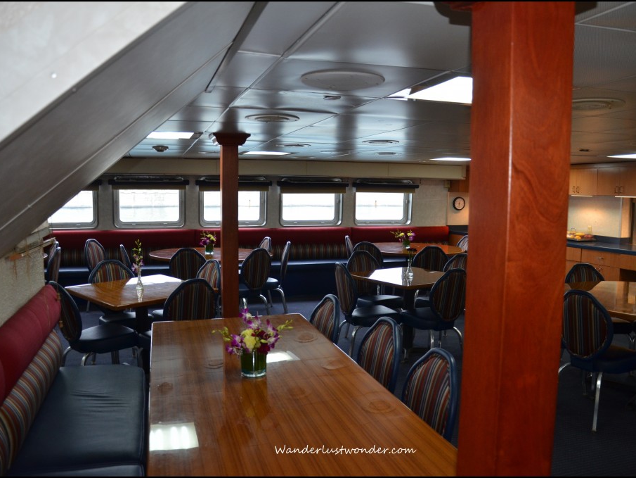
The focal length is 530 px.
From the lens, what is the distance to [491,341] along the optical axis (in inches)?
53.4

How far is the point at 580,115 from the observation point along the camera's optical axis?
12.3ft

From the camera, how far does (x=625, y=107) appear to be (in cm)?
341

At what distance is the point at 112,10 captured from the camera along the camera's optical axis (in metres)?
1.15

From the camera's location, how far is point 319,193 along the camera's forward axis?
32.6ft

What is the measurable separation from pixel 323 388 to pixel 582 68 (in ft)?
6.37

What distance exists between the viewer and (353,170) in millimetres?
9590

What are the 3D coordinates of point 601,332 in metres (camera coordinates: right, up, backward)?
(2.02, -0.67, -3.71)

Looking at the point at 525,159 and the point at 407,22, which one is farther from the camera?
the point at 407,22

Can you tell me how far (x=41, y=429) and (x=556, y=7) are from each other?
2976 millimetres

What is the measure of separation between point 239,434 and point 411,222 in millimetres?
8819

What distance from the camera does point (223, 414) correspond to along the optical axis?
88.1 inches

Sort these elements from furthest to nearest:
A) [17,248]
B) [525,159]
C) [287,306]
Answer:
[287,306] → [17,248] → [525,159]

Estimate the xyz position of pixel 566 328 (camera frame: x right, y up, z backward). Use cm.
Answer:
(187, -67, -391)

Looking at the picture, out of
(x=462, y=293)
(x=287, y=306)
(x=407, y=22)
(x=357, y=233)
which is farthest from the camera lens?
(x=357, y=233)

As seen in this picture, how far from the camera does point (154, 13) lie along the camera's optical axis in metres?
1.17

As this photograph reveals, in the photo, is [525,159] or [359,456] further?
[359,456]

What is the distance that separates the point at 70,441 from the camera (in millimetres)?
2661

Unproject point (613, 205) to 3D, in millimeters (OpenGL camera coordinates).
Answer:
(5034, 561, -8834)

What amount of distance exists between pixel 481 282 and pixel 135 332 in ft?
12.3

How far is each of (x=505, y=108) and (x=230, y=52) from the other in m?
1.37

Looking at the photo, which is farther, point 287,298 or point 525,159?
point 287,298

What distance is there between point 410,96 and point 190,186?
264 inches
